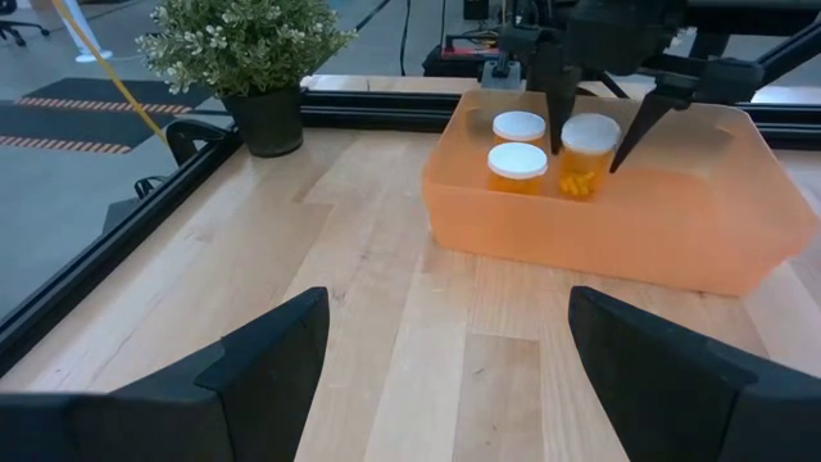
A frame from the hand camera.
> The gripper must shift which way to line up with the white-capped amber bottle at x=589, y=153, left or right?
right
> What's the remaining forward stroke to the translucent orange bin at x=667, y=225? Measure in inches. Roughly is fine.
6
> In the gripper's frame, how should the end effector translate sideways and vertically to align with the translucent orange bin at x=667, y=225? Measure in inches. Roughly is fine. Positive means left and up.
[-6, -1]
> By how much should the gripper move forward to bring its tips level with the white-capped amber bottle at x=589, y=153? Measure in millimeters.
254
